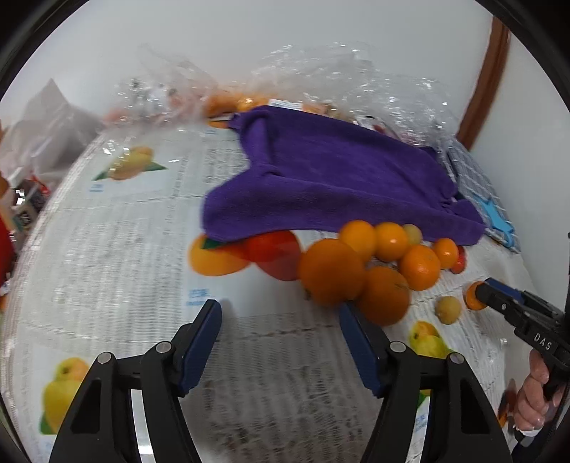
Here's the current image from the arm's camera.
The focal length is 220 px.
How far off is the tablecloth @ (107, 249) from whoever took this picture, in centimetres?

about 12.7 cm

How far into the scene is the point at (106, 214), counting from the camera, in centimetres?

about 14.6 cm

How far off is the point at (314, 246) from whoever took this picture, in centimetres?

about 12.9 cm

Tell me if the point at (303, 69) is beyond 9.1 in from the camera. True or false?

true

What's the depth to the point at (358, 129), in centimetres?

about 30.8 cm

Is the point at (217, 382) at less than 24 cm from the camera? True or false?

true

